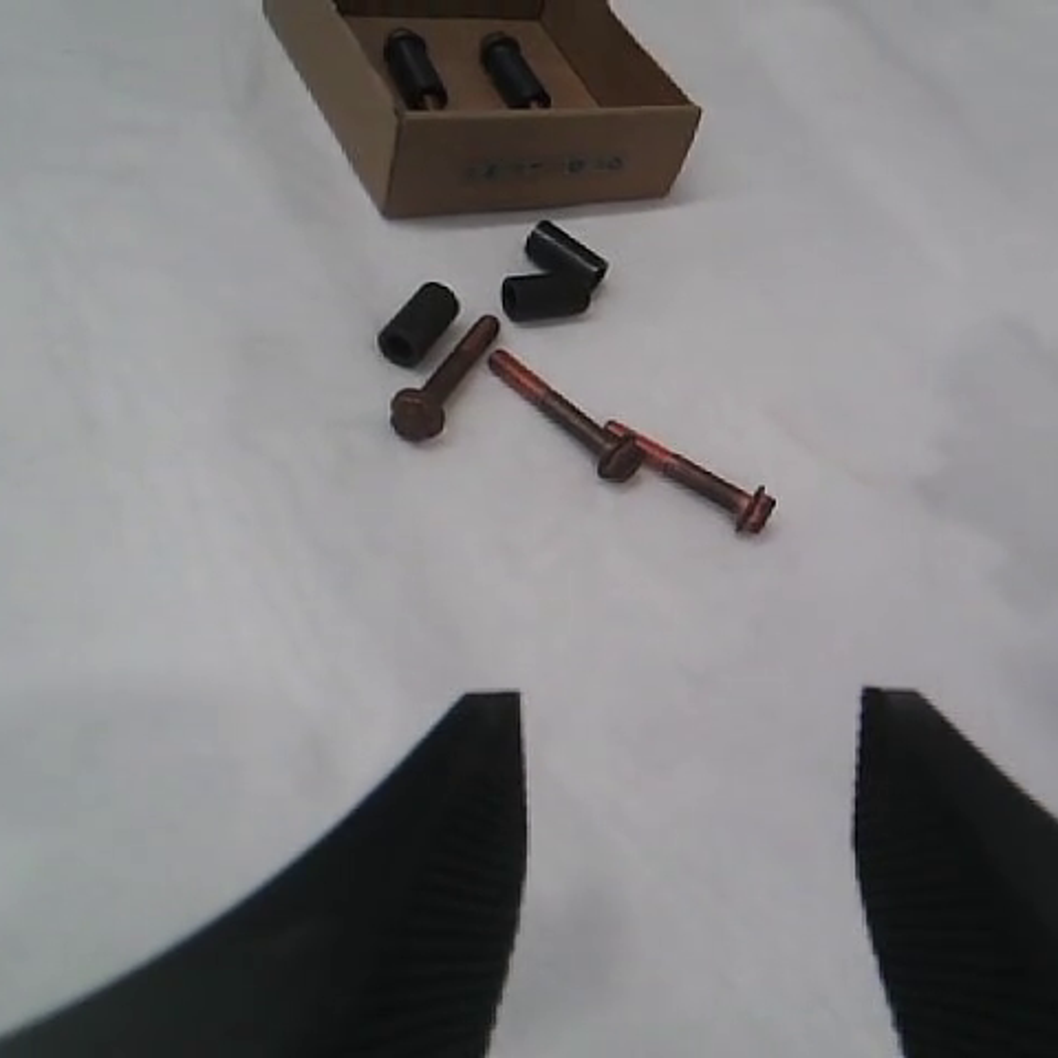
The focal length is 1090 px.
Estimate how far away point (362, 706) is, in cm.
32.9
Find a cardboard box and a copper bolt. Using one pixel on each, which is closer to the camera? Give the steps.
Cardboard box: at (616, 137), depth ≈ 47.7 cm
Copper bolt: at (752, 508), depth ≈ 41.6 cm
Compare the depths: 41.6 < 47.7
Closer: copper bolt
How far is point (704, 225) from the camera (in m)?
0.544
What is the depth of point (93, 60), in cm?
45.1
